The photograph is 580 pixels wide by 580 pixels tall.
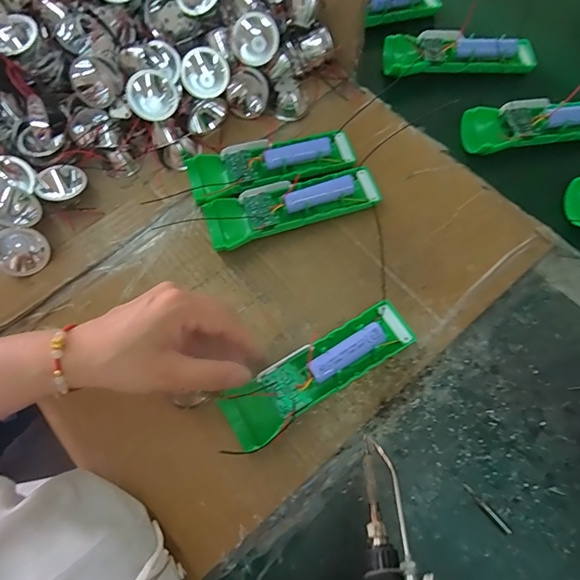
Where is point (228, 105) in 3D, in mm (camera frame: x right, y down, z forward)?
(-61, -182, 395)

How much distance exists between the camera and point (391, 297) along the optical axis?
351 mm

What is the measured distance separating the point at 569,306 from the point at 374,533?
0.803ft

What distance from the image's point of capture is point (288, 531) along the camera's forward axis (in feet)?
0.98

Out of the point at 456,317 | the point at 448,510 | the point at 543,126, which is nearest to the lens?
the point at 448,510

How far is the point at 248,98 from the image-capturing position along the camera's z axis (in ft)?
1.33

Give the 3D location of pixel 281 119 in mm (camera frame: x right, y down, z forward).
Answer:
(-9, -178, 417)

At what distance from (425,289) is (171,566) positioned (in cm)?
28.1

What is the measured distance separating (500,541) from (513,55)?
0.45 m

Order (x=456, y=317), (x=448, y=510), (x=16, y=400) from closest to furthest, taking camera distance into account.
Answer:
1. (x=16, y=400)
2. (x=448, y=510)
3. (x=456, y=317)

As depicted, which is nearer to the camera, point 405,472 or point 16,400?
point 16,400

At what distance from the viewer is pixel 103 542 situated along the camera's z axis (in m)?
0.23

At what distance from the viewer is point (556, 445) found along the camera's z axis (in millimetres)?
302

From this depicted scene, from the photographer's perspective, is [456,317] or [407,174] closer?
[456,317]

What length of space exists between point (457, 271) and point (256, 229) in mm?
181

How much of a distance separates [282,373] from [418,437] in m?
0.12

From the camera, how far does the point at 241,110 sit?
1.311 feet

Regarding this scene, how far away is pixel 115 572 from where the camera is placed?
224mm

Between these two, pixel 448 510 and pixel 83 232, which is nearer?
pixel 448 510

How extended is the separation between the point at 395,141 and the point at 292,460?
1.030 feet

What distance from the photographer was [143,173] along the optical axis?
0.40m

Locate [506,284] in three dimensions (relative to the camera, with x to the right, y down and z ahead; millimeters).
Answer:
(185, -4, 340)

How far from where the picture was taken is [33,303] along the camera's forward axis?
0.35 m
